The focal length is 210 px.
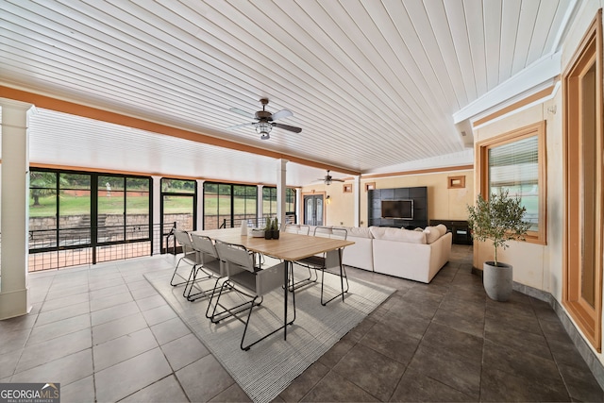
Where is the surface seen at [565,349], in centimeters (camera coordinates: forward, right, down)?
(186, 229, 129)

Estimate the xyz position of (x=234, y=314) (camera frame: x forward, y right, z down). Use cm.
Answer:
(232, -73, 122)

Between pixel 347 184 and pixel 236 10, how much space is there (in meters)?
8.75

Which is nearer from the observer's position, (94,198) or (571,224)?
(571,224)

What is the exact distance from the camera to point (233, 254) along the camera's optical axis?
2.15 metres

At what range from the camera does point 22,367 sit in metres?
1.70

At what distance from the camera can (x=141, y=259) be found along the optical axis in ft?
17.2

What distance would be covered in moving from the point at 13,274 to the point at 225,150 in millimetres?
3369

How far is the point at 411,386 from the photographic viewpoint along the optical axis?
1515 millimetres

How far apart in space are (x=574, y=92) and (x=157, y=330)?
15.9ft

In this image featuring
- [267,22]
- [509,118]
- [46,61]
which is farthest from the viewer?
[509,118]

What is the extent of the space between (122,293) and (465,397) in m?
4.15

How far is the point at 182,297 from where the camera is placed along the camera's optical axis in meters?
3.00

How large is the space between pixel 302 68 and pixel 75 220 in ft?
25.3

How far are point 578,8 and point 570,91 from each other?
77 centimetres

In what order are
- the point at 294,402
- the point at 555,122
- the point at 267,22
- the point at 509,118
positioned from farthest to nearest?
the point at 509,118 → the point at 555,122 → the point at 267,22 → the point at 294,402

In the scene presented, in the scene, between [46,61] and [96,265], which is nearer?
[46,61]

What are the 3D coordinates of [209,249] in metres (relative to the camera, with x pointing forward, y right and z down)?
(2.67, -1.15, 0.60)

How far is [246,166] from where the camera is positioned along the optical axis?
6.45 metres

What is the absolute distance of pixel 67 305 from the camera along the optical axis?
2785mm

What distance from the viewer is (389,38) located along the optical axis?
1.93m

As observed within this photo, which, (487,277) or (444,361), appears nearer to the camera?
(444,361)

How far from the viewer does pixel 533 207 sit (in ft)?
9.62
